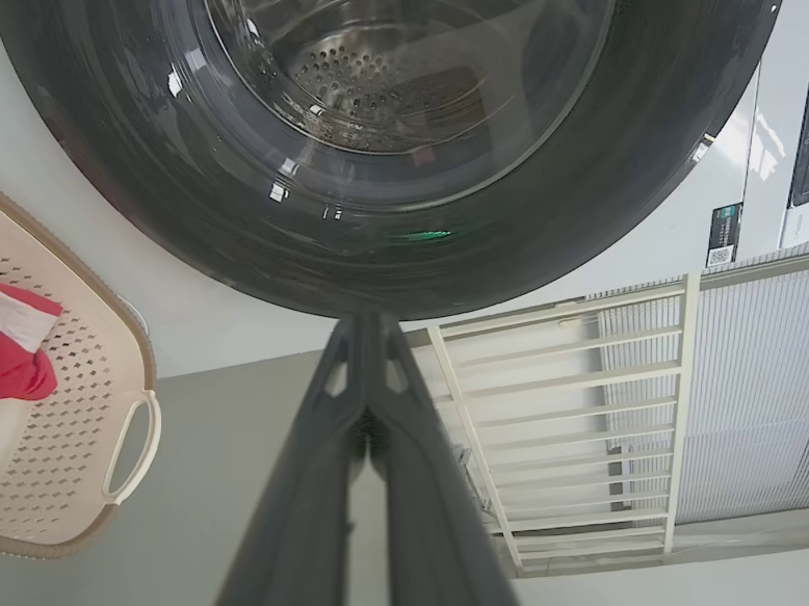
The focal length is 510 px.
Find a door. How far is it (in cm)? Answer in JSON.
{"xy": [116, 123], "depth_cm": 40.7}
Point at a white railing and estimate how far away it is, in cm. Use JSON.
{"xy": [584, 402], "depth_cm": 179.1}
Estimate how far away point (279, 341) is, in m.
0.585
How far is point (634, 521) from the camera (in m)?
2.146
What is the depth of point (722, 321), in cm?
164.8
